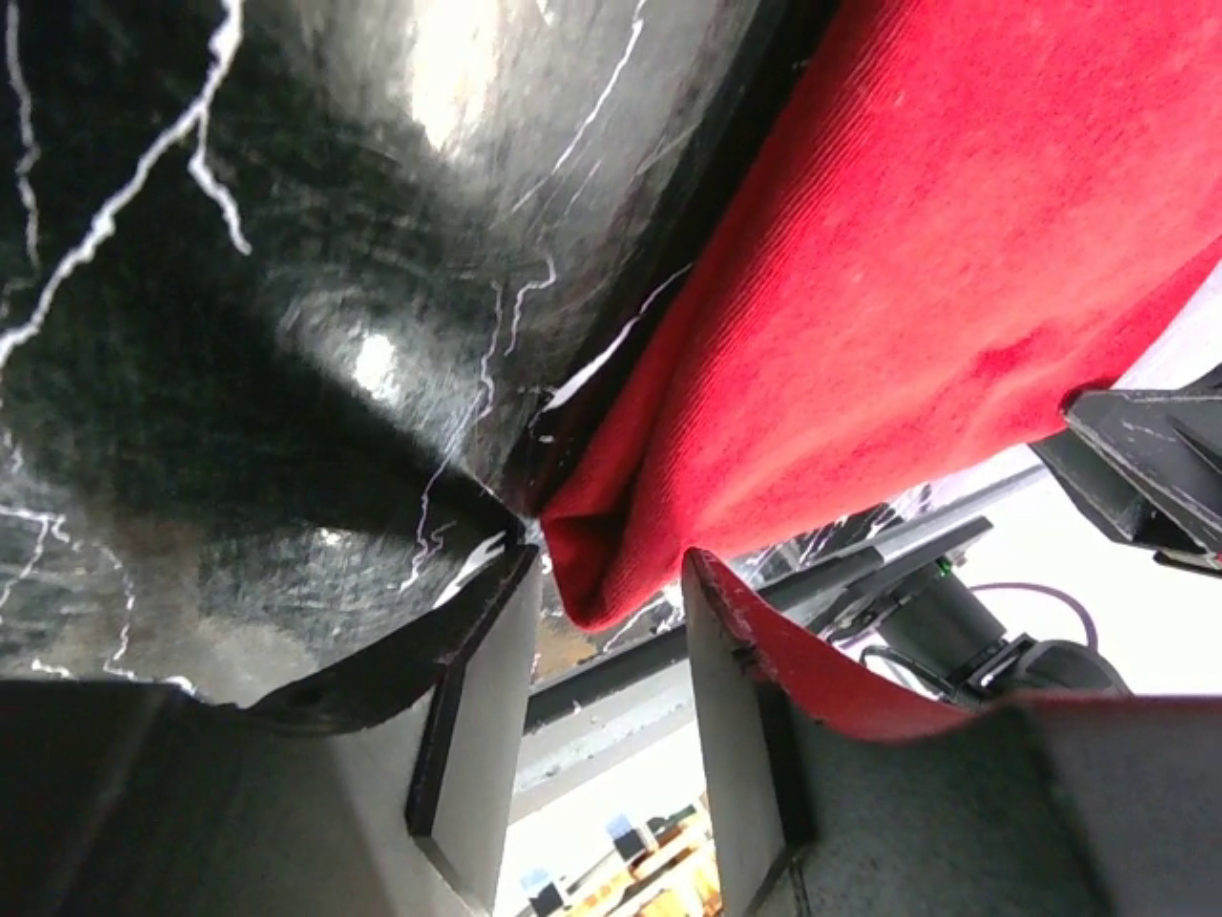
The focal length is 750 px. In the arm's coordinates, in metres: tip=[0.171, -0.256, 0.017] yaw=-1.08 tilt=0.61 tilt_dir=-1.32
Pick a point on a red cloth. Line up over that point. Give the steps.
Red cloth: at (974, 218)
Going straight down, the gripper lands at: (604, 561)
Error right in the picture ≈ 0.073 m
Error up in the picture ≈ 0.054 m
Picture right, in the arm's axes = (cos(yaw), sin(yaw)) = (cos(-1.08), sin(-1.08)) = (0.471, -0.882)
Picture up, in the arm's axes = (-sin(yaw), cos(yaw)) = (0.882, 0.471)
Move = error right * picture right + error up * picture up = 0.073 * (0.471, -0.882) + 0.054 * (0.882, 0.471) = (0.082, -0.039) m
New position = tip + move = (0.171, -0.256) + (0.082, -0.039) = (0.253, -0.295) m
Distance to move = sqrt(0.082^2 + (-0.039)^2) = 0.091 m
Lined up already (within 0.02 m)? 0.091 >= 0.02, so no
